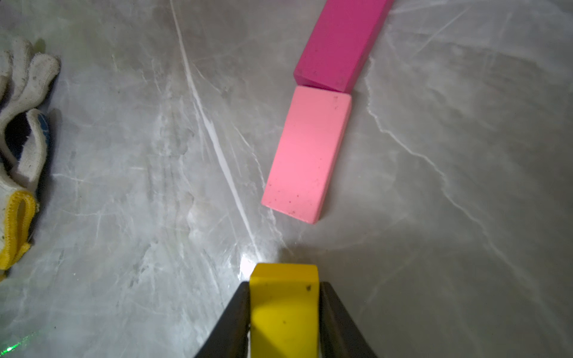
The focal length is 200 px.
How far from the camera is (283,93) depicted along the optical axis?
0.398 ft

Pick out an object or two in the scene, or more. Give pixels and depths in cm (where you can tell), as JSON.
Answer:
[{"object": "work glove", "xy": [31, 158]}, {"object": "yellow block", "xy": [284, 310], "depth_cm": 8.4}, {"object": "pink block", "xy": [307, 154], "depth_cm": 9.8}]

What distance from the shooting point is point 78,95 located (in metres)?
0.180

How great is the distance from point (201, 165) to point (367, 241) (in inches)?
4.25

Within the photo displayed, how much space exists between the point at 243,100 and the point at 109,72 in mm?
133

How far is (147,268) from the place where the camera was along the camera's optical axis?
0.453 ft

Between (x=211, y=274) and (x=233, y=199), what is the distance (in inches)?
1.77

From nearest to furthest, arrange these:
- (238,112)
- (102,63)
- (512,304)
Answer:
(512,304), (238,112), (102,63)

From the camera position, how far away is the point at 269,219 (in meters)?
0.116

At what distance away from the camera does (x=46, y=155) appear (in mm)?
179

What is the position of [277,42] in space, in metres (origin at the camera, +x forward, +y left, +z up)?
(0.126, 0.004, 0.079)

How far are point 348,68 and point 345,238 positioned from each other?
7.8 cm

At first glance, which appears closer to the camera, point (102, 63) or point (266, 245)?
point (266, 245)

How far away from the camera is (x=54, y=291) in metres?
0.163

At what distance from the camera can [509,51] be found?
0.091 m

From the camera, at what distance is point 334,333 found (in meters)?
0.068

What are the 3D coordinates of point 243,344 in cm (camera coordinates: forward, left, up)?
(8.1, 1.7, -6.2)

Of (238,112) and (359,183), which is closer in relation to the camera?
(359,183)
